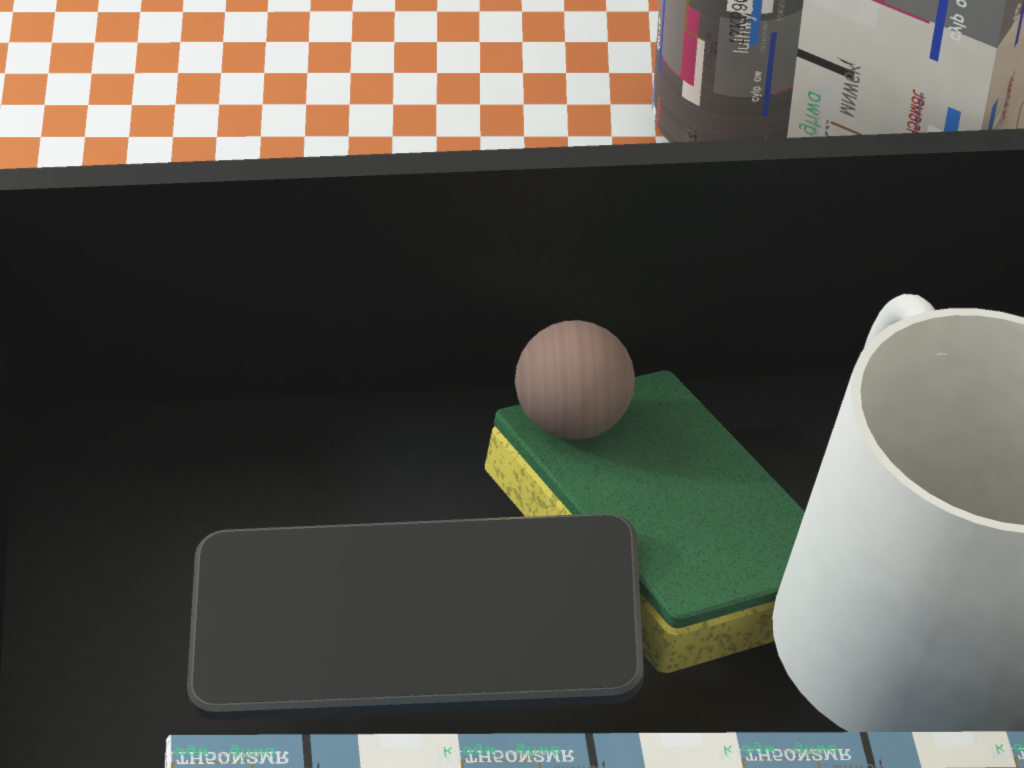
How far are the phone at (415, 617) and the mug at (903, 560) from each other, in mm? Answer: 163
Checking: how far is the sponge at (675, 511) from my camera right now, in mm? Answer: 990
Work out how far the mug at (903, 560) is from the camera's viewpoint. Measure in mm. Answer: 876
